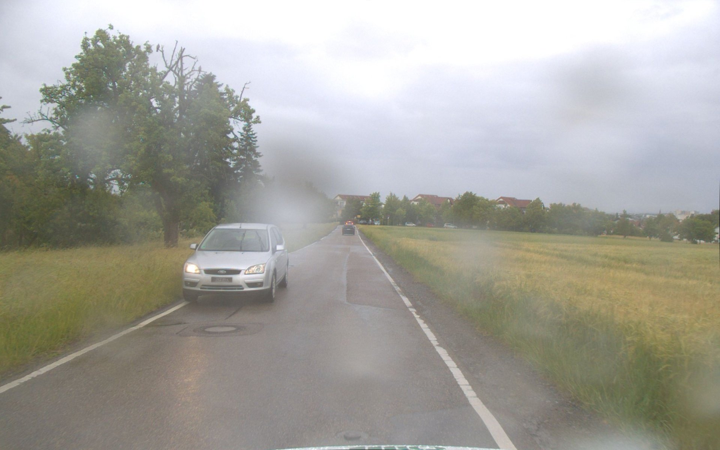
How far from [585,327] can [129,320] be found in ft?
22.8

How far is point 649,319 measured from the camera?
22.6 feet

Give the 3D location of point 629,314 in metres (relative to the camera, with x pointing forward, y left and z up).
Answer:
(6.93, -3.01, -1.01)

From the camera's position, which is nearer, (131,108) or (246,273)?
(246,273)

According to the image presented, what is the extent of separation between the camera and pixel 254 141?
79.2m

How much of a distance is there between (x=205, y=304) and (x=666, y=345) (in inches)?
336

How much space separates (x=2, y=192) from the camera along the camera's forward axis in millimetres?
35199

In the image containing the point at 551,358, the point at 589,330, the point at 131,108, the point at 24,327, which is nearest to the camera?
the point at 551,358

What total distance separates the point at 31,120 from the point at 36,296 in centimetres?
1896

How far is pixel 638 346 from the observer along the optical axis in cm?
550

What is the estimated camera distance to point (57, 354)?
24.0 feet

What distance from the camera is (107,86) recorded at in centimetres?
2480

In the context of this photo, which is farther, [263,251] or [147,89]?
[147,89]

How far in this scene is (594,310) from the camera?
6.96 meters

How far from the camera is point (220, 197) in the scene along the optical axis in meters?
71.3

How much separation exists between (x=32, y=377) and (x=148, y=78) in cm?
2060

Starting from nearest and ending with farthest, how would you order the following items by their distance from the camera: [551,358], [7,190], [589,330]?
[551,358]
[589,330]
[7,190]

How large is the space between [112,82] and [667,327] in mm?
24752

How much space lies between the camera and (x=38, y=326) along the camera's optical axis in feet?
25.5

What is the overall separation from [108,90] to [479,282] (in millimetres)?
19331

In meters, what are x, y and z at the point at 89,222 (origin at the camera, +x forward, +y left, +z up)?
(33.60, 15.37, -0.04)

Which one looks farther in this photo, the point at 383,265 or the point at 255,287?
the point at 383,265

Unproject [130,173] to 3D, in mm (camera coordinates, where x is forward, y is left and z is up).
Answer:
(23153, 9007, 1744)
